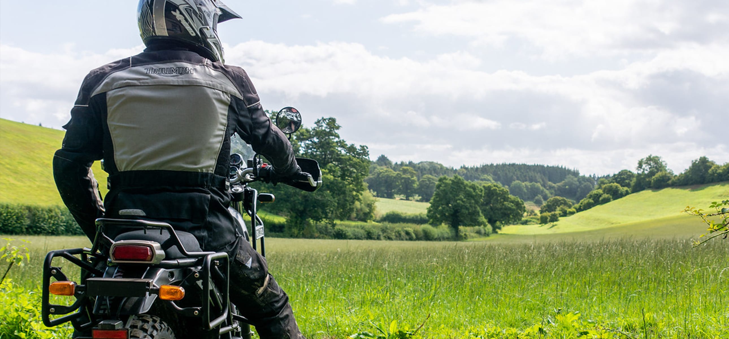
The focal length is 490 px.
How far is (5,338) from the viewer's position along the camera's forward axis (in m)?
3.87

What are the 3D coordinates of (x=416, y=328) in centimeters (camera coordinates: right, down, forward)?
(49, 150, 463)

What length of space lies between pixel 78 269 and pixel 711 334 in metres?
9.60

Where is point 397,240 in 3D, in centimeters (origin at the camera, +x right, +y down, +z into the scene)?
(365, 792, 5519)

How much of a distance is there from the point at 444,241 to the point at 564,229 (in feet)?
79.0

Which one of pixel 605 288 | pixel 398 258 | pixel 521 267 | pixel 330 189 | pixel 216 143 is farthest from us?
pixel 330 189

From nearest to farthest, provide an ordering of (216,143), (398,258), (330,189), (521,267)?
1. (216,143)
2. (521,267)
3. (398,258)
4. (330,189)

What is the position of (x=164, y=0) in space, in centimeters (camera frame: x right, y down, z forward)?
(-97, -81, 238)

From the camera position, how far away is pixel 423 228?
61.0 meters

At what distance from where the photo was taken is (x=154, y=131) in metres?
2.14

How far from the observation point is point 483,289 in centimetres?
658

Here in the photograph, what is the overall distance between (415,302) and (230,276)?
386 cm

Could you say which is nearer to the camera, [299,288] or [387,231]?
[299,288]

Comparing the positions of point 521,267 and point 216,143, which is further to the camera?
point 521,267

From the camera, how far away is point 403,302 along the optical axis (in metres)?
5.82

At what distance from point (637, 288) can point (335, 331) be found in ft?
13.4

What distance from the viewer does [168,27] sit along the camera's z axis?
2.42 metres

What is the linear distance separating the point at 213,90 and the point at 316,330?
10.7ft

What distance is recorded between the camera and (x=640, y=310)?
509cm

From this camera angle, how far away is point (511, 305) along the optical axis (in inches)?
226

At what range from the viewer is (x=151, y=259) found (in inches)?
69.7

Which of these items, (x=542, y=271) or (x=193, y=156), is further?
(x=542, y=271)

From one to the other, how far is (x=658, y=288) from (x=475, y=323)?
2702 mm
